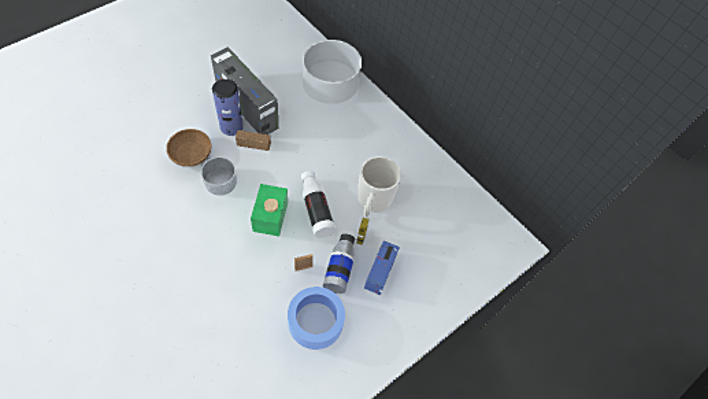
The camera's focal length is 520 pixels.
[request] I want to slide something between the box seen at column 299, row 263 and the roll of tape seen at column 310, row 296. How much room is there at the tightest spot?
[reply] 57 millimetres.
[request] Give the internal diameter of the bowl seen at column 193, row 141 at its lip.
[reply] 91 millimetres.
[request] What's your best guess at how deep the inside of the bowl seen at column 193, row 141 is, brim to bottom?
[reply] 23 millimetres.
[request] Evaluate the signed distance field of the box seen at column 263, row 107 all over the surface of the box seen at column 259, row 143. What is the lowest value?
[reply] 11 millimetres.
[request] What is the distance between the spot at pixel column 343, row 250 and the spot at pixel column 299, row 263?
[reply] 89 millimetres.
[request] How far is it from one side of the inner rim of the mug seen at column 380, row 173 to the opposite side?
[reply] 74 millimetres.
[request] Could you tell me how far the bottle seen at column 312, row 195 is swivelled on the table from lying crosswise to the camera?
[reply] 74 degrees.
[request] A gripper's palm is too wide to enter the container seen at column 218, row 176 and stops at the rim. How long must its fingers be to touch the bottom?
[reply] 37 millimetres.
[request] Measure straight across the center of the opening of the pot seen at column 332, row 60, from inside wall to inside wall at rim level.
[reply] 132 millimetres.
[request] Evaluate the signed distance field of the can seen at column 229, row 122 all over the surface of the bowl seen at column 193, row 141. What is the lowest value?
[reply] 40 millimetres.
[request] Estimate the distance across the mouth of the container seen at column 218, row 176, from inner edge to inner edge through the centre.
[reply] 68 millimetres.
